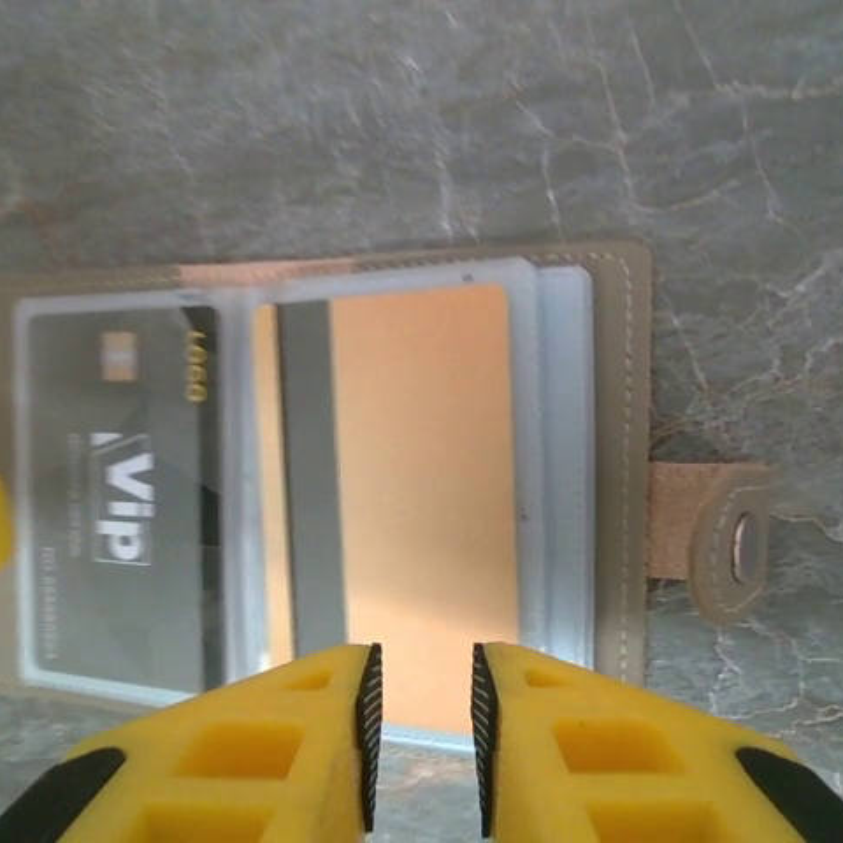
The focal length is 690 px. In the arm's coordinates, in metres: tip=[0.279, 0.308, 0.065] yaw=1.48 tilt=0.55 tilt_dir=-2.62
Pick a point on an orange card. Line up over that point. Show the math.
Orange card: pixel (418, 494)
Spot straight below the gripper: (493, 600)
Offset right in the image ~ -0.014 m
Offset up in the image ~ 0.020 m
Image right, in the arm's axes = (cos(yaw), sin(yaw)) = (cos(1.48), sin(1.48)) = (0.091, 0.996)
Image up, in the arm's axes = (-sin(yaw), cos(yaw)) = (-0.996, 0.091)
Move = offset right * image right + offset up * image up = -0.014 * (0.091, 0.996) + 0.020 * (-0.996, 0.091) = (-0.021, -0.012) m
Goal = tip + move = (0.279, 0.308) + (-0.021, -0.012) = (0.258, 0.296) m
Distance to move = sqrt((-0.021)**2 + (-0.012)**2) = 0.024 m
Lined up already (within 0.02 m)? 0.024 >= 0.02, so no
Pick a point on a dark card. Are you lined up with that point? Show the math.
Dark card: pixel (122, 510)
Spot straight below the gripper: (493, 600)
Offset right in the image ~ -0.086 m
Offset up in the image ~ 0.013 m
Image right, in the arm's axes = (cos(yaw), sin(yaw)) = (cos(1.48), sin(1.48)) = (0.091, 0.996)
Image up, in the arm's axes = (-sin(yaw), cos(yaw)) = (-0.996, 0.091)
Move = offset right * image right + offset up * image up = -0.086 * (0.091, 0.996) + 0.013 * (-0.996, 0.091) = (-0.021, -0.084) m
Goal = tip + move = (0.279, 0.308) + (-0.021, -0.084) = (0.258, 0.224) m
Distance to move = sqrt((-0.021)**2 + (-0.084)**2) = 0.087 m
Lined up (within 0.02 m)? 0.087 >= 0.02, so no
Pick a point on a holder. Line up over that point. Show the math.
Holder: pixel (624, 441)
Spot straight below the gripper: (493, 600)
Offset right in the image ~ 0.023 m
Offset up in the image ~ 0.030 m
Image right, in the arm's axes = (cos(yaw), sin(yaw)) = (cos(1.48), sin(1.48)) = (0.091, 0.996)
Image up, in the arm's axes = (-sin(yaw), cos(yaw)) = (-0.996, 0.091)
Move = offset right * image right + offset up * image up = 0.023 * (0.091, 0.996) + 0.030 * (-0.996, 0.091) = (-0.028, 0.026) m
Goal = tip + move = (0.279, 0.308) + (-0.028, 0.026) = (0.251, 0.334) m
Distance to move = sqrt((-0.028)**2 + 0.026**2) = 0.038 m
Lined up already (within 0.02 m)? 0.038 >= 0.02, so no
